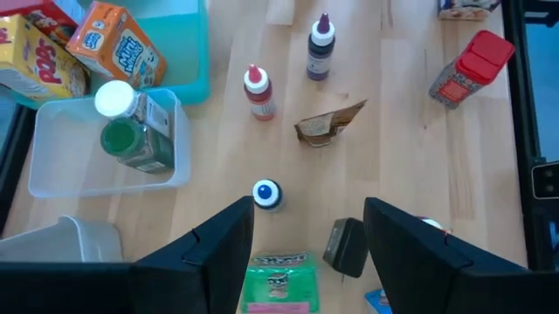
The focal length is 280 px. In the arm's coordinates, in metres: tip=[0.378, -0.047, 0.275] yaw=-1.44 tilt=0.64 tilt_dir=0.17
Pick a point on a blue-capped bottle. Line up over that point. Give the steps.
Blue-capped bottle: at (266, 192)
Where the gripper would land: (297, 234)
Gap right in the picture ~ -0.032 m
Gap up in the picture ~ 0.039 m
Picture right, in the arm's axes = (cos(yaw), sin(yaw)) = (cos(-1.44), sin(-1.44)) = (0.130, -0.991)
Picture up, in the arm's axes = (-sin(yaw), cos(yaw)) = (0.991, 0.130)
Move = gap right * picture right + gap up * picture up = -0.032 * (0.130, -0.991) + 0.039 * (0.991, 0.130) = (0.034, 0.037) m
Goal = tip + move = (0.378, -0.047) + (0.034, 0.037) = (0.412, -0.010) m
Length of the move = sqrt(0.034**2 + 0.037**2) = 0.050 m
Lined up already (within 0.02 m)? 0.050 >= 0.02, so no
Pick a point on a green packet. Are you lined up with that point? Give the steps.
Green packet: at (280, 291)
Where the gripper would land: (297, 234)
Gap right in the picture ~ -0.016 m
Gap up in the picture ~ -0.053 m
Picture right, in the arm's axes = (cos(yaw), sin(yaw)) = (cos(-1.44), sin(-1.44)) = (0.130, -0.991)
Picture up, in the arm's axes = (-sin(yaw), cos(yaw)) = (0.991, 0.130)
Move = gap right * picture right + gap up * picture up = -0.016 * (0.130, -0.991) + (-0.053) * (0.991, 0.130) = (-0.055, 0.009) m
Goal = tip + move = (0.378, -0.047) + (-0.055, 0.009) = (0.323, -0.038) m
Length of the move = sqrt((-0.055)**2 + 0.009**2) = 0.056 m
Lined up (within 0.02 m)? 0.056 >= 0.02, so no
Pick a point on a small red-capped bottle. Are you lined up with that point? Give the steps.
Small red-capped bottle: at (257, 81)
Where the gripper would land: (297, 234)
Gap right in the picture ~ -0.045 m
Gap up in the picture ~ 0.167 m
Picture right, in the arm's axes = (cos(yaw), sin(yaw)) = (cos(-1.44), sin(-1.44)) = (0.130, -0.991)
Picture up, in the arm's axes = (-sin(yaw), cos(yaw)) = (0.991, 0.130)
Move = gap right * picture right + gap up * picture up = -0.045 * (0.130, -0.991) + 0.167 * (0.991, 0.130) = (0.160, 0.066) m
Goal = tip + move = (0.378, -0.047) + (0.160, 0.066) = (0.538, 0.019) m
Length of the move = sqrt(0.160**2 + 0.066**2) = 0.173 m
Lined up (within 0.02 m)? 0.173 >= 0.02, so no
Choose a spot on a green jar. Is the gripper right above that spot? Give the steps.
Green jar: at (142, 148)
Where the gripper would land: (297, 234)
Gap right in the picture ~ -0.173 m
Gap up in the picture ~ 0.089 m
Picture right, in the arm's axes = (cos(yaw), sin(yaw)) = (cos(-1.44), sin(-1.44)) = (0.130, -0.991)
Picture up, in the arm's axes = (-sin(yaw), cos(yaw)) = (0.991, 0.130)
Move = gap right * picture right + gap up * picture up = -0.173 * (0.130, -0.991) + 0.089 * (0.991, 0.130) = (0.066, 0.183) m
Goal = tip + move = (0.378, -0.047) + (0.066, 0.183) = (0.444, 0.136) m
Length of the move = sqrt(0.066**2 + 0.183**2) = 0.195 m
Lined up (within 0.02 m)? 0.195 >= 0.02, so no
